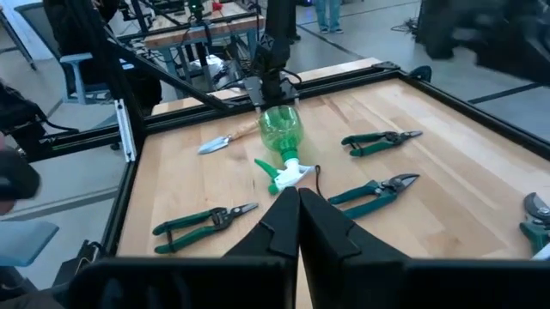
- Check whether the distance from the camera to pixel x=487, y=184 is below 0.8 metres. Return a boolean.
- true
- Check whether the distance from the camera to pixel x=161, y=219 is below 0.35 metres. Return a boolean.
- false
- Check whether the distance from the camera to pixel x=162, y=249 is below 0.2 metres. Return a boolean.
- false
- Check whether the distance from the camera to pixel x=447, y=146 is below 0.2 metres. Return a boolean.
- false
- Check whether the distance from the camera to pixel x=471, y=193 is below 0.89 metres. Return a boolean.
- true
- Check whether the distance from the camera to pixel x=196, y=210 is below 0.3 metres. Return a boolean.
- false
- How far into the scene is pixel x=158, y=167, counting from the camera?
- 0.598 metres
